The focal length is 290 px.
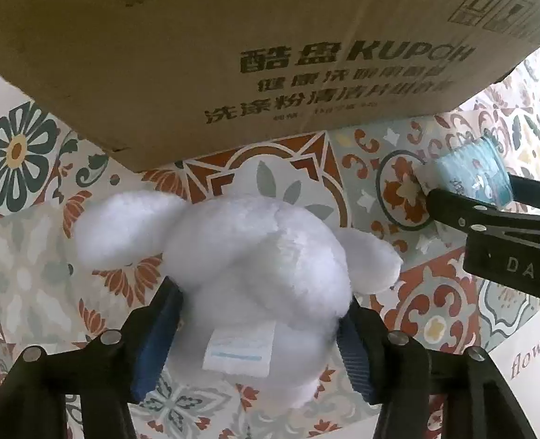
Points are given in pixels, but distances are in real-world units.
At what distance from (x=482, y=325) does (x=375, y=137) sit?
6.71 inches

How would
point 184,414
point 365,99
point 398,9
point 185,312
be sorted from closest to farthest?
point 398,9, point 185,312, point 365,99, point 184,414

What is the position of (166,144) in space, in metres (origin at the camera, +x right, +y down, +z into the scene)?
(-0.050, -0.036, 0.129)

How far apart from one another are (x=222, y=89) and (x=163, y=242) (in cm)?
6.8

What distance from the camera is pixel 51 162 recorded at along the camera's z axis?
0.159 m

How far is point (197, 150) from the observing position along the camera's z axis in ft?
0.500

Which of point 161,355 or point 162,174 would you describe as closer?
point 161,355

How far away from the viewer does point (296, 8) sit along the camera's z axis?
5.9 cm

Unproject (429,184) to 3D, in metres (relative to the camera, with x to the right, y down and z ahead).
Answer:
(0.099, -0.020, 0.158)

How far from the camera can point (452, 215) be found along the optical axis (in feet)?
0.439

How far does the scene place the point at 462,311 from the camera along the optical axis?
0.563 ft

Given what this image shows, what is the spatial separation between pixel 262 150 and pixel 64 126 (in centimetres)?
14.6

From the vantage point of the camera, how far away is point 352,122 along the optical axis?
167mm

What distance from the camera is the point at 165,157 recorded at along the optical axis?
14.6cm

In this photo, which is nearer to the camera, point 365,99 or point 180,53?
point 180,53

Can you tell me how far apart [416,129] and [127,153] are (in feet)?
0.611

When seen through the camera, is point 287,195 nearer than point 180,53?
No

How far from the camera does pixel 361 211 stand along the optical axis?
17.2 centimetres

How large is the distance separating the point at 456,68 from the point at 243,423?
0.237 m

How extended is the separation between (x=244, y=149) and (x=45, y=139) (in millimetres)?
152

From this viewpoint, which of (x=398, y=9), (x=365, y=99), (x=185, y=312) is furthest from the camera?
(x=365, y=99)

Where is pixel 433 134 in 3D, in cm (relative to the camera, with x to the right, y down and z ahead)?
(12.2, -6.1, 18.2)

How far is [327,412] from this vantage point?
158 millimetres
